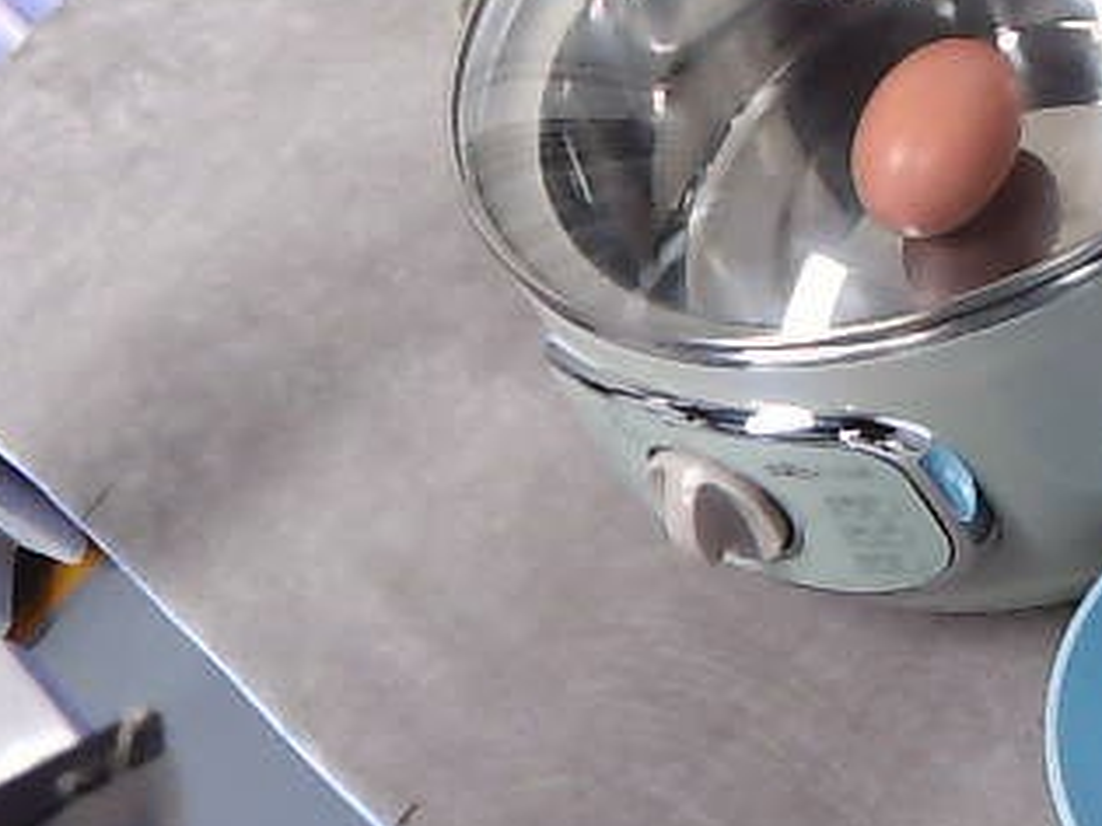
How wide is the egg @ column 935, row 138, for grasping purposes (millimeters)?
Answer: 44 mm
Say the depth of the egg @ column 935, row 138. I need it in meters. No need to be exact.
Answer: 0.41 m
